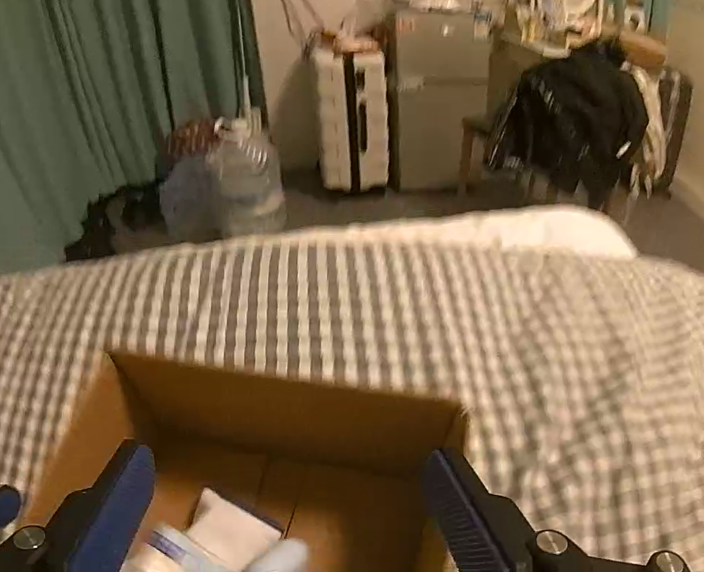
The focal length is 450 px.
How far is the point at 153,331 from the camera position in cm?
39.1

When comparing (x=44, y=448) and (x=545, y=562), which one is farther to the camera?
(x=44, y=448)

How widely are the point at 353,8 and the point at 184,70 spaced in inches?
33.46

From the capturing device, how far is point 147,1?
162.9 centimetres

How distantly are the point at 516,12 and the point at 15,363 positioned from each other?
2.17 metres

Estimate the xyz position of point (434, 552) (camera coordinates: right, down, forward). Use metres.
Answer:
(0.046, 0.132, 0.198)

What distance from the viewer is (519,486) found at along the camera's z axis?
287 mm

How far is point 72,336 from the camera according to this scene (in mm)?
384

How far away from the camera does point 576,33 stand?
165.2cm

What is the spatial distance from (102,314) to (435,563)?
380 mm

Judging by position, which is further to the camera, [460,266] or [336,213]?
[336,213]

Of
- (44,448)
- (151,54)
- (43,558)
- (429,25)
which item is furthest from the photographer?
(151,54)

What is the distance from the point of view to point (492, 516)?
0.08 metres

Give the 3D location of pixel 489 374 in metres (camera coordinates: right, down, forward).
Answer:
(0.118, 0.072, 0.368)

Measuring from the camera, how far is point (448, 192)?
1.94 m

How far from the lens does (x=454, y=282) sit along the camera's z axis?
437 millimetres

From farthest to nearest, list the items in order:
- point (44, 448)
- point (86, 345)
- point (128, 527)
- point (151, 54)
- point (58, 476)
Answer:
1. point (151, 54)
2. point (86, 345)
3. point (44, 448)
4. point (58, 476)
5. point (128, 527)

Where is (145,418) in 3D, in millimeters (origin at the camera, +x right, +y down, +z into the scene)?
(-145, 93, 287)

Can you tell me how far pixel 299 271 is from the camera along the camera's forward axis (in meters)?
0.44

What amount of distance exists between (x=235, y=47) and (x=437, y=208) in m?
1.18

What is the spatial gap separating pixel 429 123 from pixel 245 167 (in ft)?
2.53

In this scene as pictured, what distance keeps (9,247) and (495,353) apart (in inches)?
59.30
